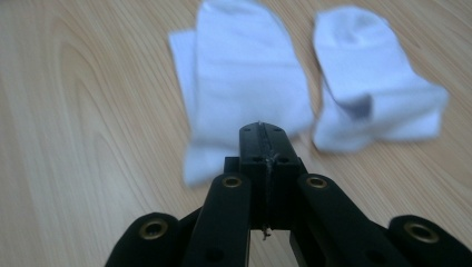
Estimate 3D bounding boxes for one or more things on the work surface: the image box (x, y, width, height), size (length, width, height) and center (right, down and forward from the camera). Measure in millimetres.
1. white sock: [313, 6, 136, 146], [121, 93, 25], [110, -45, 192] mm

